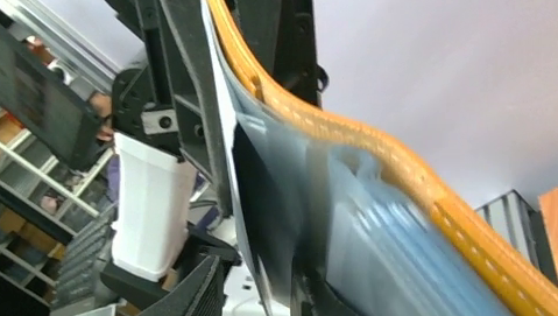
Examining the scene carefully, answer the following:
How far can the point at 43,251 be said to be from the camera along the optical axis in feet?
14.835

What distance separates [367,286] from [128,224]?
0.363 m

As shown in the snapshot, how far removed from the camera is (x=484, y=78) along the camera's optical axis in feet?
2.052

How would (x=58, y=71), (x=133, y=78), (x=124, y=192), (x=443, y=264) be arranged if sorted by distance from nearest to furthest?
(x=443, y=264) → (x=133, y=78) → (x=124, y=192) → (x=58, y=71)

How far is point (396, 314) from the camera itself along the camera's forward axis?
96 mm

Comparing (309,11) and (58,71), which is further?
(58,71)

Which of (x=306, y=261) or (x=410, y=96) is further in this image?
(x=410, y=96)

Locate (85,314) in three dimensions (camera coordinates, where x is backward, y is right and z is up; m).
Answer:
(-0.650, -0.258, -0.208)

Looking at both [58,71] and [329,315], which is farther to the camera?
[58,71]

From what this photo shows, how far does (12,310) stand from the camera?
4.368 m

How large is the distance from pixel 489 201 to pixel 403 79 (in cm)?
23.0

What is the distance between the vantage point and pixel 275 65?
0.197 meters

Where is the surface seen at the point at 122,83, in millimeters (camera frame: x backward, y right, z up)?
(-323, -99, 47)

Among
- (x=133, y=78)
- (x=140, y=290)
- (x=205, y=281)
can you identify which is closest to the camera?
(x=205, y=281)

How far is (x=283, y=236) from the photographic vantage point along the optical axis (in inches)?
5.28

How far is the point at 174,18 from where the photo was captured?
17.6cm

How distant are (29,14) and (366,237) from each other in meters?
0.716

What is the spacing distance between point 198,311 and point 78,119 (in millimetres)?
572

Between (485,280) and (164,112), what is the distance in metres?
0.243

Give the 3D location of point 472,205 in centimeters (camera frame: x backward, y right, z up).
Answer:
(-73.3, 28.5, -7.1)

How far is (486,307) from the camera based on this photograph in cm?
8.8

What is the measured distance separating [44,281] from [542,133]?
485.6 cm

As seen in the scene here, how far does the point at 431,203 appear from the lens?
9.3 cm
